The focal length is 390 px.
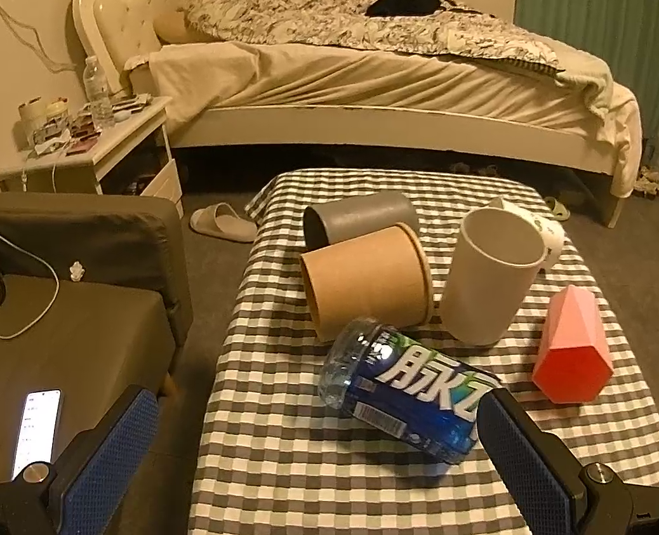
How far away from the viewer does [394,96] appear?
1188 millimetres

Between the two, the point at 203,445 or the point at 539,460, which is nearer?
the point at 539,460

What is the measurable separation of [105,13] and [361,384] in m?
1.48

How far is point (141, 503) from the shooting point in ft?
2.02

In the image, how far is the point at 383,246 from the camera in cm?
29.5

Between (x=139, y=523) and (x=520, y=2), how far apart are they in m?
3.29

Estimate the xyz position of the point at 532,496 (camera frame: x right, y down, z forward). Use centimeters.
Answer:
(4.8, 5.3, 7.1)

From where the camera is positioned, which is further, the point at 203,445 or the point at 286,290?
the point at 286,290

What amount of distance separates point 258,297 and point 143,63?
4.056ft

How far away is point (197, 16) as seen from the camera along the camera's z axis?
1.26 m

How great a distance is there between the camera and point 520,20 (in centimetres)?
213.1

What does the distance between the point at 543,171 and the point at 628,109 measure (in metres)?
0.57

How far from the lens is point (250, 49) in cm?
115.5

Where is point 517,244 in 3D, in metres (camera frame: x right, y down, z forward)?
(0.156, -0.020, 0.297)

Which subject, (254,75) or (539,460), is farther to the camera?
(254,75)

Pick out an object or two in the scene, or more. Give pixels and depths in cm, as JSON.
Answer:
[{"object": "lit phone", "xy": [38, 431], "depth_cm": 41.2}, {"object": "dark sofa", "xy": [33, 353], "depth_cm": 52.5}, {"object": "grey cup", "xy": [363, 217], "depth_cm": 35.5}]

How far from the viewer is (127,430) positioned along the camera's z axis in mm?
86

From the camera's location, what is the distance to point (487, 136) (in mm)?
1226
